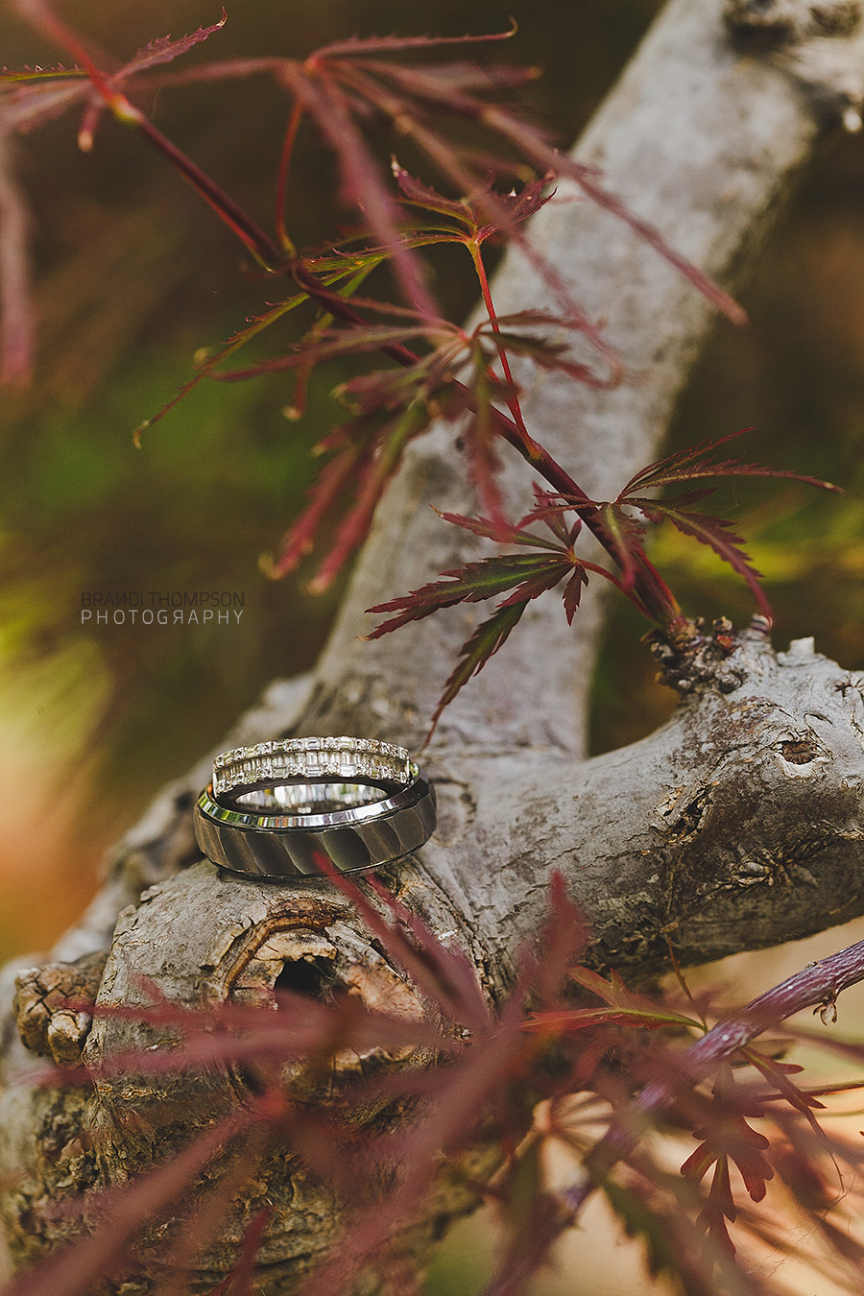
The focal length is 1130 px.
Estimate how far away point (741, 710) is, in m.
0.11
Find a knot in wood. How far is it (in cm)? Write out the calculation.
Location: (58, 1007)
Endpoints: (40, 1056), (87, 954)
Apparent size = sqrt((87 - 40)**2 + (1056 - 954)**2) = 112 px
Actual size ~ 1.2 cm
Depth = focal length * actual size / apparent size = 1130 * 1.2 / 112 = 12.1 cm
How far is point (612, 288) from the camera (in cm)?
16.7
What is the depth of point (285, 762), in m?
0.14
